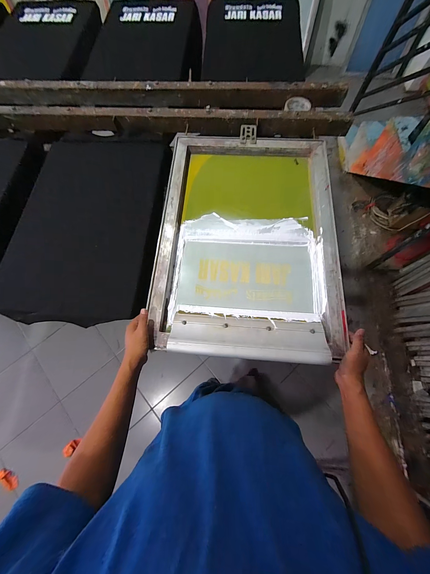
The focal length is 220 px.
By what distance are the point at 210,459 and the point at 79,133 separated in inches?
41.61

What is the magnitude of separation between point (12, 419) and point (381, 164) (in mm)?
2717

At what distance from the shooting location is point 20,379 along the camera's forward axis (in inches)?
53.74

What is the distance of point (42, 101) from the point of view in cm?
82.4

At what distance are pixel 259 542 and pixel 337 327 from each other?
1.405 feet

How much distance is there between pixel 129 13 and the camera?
99.5 centimetres

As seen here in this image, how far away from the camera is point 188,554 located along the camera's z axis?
0.171 m

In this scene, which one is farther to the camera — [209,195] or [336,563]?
[209,195]

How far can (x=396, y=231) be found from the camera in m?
1.401

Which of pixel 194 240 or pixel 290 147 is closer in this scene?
pixel 194 240

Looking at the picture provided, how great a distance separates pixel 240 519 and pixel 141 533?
87mm

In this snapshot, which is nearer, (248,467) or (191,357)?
(248,467)

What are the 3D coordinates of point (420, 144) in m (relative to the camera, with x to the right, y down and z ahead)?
(1.002, -0.698, 1.084)

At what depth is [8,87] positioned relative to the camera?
82.0cm

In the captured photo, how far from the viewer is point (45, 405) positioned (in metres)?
1.405

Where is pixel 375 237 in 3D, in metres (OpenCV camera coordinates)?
(1.097, -0.334, 1.514)

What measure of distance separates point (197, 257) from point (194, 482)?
1.568ft

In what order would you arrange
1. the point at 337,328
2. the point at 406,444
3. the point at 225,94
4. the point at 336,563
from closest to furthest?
the point at 336,563 < the point at 337,328 < the point at 225,94 < the point at 406,444

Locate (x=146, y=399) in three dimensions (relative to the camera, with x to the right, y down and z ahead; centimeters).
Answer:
(-39.9, 65.6, 128.8)

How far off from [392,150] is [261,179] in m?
1.138

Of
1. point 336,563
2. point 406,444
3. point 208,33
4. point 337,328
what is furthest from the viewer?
point 406,444

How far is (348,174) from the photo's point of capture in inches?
69.68

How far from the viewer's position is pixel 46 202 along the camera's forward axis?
28.30 inches
